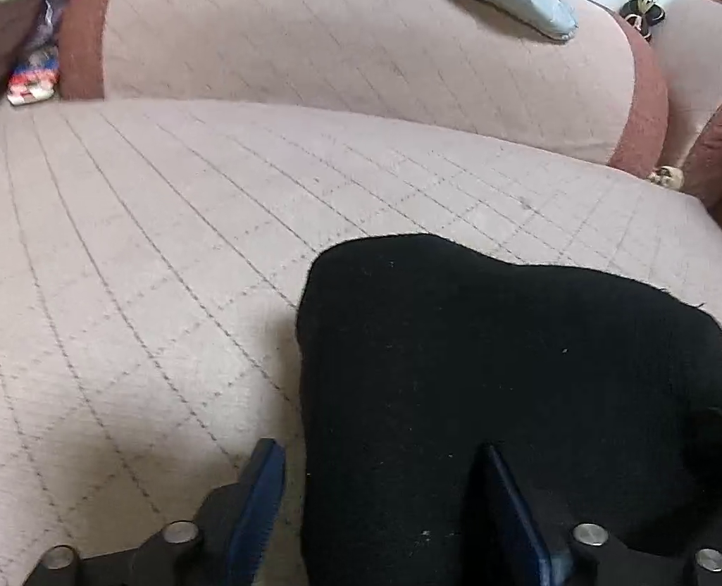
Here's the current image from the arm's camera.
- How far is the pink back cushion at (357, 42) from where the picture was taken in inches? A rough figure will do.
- 15 inches
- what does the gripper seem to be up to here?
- it seems to be handling or about to grab a piece of black fabric on a sofa.
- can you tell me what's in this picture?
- a gripper's two jaws are over a black cloth item lying on a pale pinkish quilted sofa, with back cushions and a few small things behind it.
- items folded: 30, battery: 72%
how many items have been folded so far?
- 30 items
